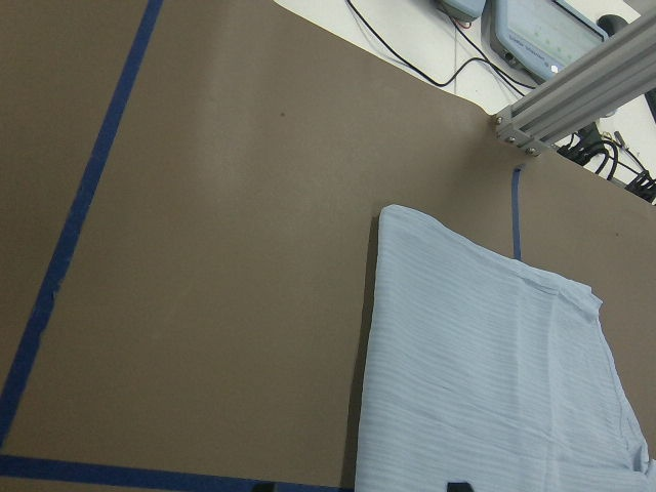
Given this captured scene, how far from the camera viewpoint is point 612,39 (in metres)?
0.428

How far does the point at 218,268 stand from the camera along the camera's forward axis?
336 millimetres

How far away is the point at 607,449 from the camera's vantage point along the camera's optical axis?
46.7cm

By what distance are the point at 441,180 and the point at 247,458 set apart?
31.1cm

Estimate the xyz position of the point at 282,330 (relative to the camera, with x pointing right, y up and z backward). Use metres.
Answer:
(-0.033, -0.059, -0.344)

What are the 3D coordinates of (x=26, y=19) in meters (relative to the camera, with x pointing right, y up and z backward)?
(-0.208, 0.157, -0.325)

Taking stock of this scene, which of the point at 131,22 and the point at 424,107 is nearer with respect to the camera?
the point at 131,22

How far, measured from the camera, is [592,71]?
0.442m

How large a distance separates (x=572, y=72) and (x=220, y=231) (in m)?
0.370

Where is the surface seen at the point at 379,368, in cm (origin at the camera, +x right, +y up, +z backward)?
(4.0, -9.3, -37.0)

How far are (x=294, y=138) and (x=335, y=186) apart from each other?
0.053 m

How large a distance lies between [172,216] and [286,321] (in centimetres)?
10.9

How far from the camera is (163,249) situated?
32.1cm

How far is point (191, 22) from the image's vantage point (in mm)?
390

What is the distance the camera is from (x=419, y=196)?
45.5 centimetres

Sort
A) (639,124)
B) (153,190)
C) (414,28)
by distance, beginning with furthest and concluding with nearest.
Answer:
(639,124) > (414,28) > (153,190)

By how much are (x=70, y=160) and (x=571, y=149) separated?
0.678 metres

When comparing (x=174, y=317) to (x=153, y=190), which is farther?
(x=153, y=190)

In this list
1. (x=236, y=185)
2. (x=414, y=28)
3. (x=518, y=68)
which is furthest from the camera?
(x=518, y=68)

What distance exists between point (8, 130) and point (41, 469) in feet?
0.667

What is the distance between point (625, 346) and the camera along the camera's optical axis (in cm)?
53.7

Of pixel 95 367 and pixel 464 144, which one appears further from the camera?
pixel 464 144

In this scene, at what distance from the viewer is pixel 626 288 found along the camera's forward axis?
577 millimetres
